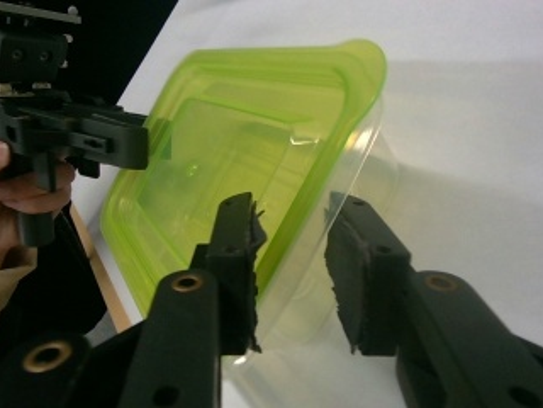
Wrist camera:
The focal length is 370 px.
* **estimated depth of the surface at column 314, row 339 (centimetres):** 14.2
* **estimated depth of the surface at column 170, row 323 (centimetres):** 5.6
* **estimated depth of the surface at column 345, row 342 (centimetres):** 13.4
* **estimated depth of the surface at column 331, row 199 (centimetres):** 8.8
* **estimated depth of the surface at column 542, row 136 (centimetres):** 11.6
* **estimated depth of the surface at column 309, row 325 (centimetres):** 14.6
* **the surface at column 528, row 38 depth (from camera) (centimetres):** 13.0
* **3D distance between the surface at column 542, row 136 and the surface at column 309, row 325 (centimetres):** 10.2
